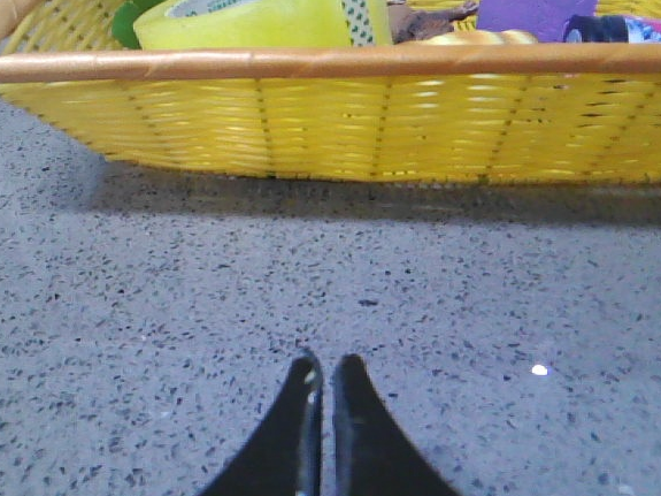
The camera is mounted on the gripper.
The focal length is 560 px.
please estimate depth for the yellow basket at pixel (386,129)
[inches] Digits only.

8.5

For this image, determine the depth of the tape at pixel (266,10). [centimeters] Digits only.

21.6

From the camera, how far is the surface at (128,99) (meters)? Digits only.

0.205

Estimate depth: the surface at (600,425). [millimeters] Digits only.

159

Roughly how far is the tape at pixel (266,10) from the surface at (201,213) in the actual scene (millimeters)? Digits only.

84

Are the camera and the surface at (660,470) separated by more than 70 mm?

yes

